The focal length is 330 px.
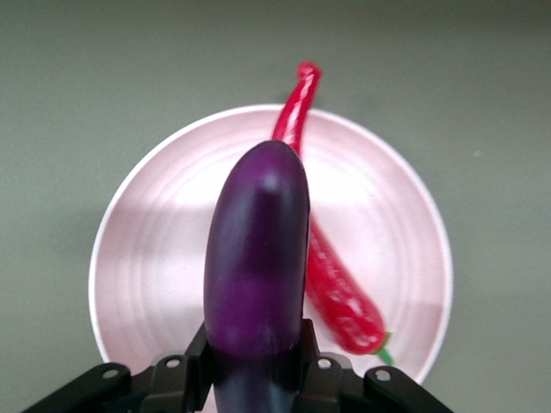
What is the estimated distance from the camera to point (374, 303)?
0.677 feet

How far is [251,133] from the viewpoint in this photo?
19.4 cm

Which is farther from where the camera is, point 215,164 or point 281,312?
point 215,164

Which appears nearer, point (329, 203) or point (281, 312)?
point (281, 312)

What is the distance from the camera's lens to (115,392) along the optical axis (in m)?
0.104

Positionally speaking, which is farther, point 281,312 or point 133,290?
point 133,290

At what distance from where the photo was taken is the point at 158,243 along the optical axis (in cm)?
19.3

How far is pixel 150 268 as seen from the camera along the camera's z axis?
0.632 ft

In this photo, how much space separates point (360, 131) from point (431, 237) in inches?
2.99

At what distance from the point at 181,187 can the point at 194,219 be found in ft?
0.067

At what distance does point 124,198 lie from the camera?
181mm

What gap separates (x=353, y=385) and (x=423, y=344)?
0.108m

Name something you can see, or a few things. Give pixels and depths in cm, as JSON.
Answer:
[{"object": "plate", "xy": [164, 257], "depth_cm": 19.5}, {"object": "eggplant", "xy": [259, 257], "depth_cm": 11.2}]

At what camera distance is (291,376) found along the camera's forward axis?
0.127 metres

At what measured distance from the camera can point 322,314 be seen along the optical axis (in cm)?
18.6

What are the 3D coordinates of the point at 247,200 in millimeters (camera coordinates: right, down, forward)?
(-10, -3, 109)

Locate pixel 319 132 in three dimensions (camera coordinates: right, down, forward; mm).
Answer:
(24, -45, 194)

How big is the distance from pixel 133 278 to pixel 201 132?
0.092 meters
